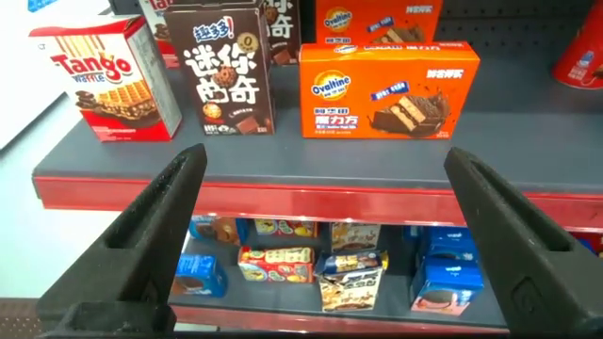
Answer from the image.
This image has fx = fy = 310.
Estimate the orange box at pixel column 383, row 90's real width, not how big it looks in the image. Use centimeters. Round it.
10

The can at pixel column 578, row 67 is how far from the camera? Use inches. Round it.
16

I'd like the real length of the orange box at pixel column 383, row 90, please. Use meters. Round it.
0.17

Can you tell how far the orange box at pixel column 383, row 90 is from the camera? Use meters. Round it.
0.32

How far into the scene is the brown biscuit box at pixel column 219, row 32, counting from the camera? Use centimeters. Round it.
29

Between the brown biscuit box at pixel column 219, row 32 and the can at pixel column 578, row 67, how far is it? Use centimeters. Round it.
46

